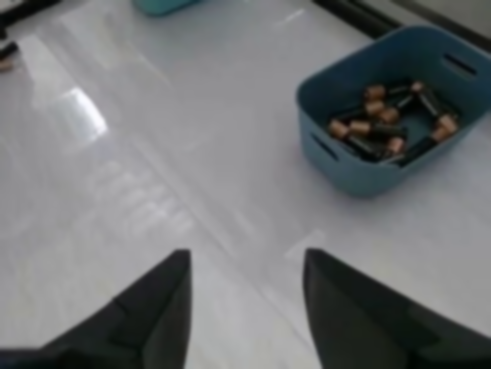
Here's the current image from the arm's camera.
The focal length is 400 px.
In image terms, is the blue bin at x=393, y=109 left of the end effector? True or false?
False
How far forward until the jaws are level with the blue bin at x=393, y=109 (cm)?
~26.3 cm
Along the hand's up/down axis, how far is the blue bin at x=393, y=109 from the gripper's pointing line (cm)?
Up: 1.0 cm
